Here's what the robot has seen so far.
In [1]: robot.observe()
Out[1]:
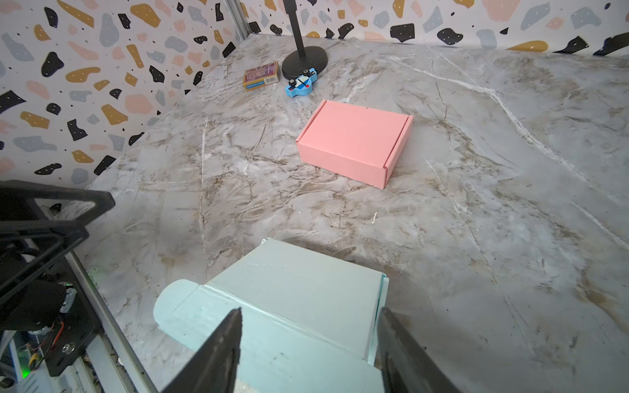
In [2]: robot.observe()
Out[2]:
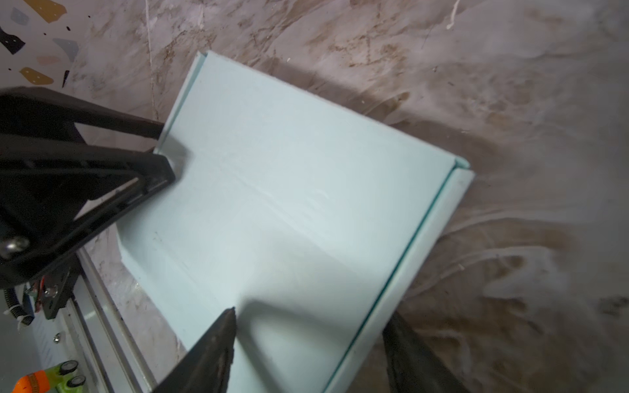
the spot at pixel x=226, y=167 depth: 11.3 centimeters.
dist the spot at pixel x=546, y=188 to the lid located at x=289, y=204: 11.1 centimeters.
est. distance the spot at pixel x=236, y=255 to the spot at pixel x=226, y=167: 4.2 centimeters.
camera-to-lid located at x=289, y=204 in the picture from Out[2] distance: 9.5 centimeters.
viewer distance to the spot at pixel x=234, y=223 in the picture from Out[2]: 10.6 centimeters.
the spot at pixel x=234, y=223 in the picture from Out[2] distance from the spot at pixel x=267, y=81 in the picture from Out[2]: 6.7 centimeters.
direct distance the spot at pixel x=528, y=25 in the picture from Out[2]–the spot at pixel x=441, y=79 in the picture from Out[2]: 4.2 centimeters.
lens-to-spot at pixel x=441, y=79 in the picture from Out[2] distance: 12.2 centimeters.
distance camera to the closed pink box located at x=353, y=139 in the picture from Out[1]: 33.0 centimeters.
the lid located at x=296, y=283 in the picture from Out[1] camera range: 20.5 centimeters.
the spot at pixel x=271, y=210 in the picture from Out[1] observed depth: 35.5 centimeters.
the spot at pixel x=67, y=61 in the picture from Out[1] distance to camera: 48.5 centimeters.
